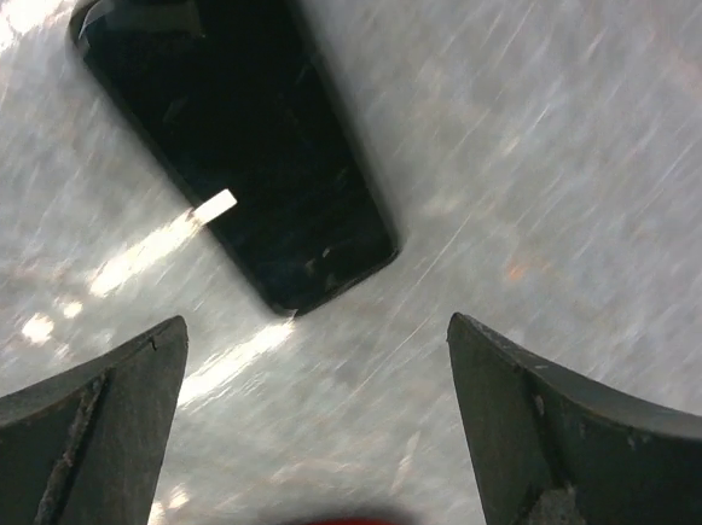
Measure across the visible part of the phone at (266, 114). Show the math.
True span ~ 7.3 cm
Edges: (169, 175), (329, 75)
Apparent span = sqrt((329 - 169)**2 + (175 - 75)**2) = 189 px
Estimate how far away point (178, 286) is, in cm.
21.3
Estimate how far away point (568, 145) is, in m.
0.247
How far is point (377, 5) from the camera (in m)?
0.181
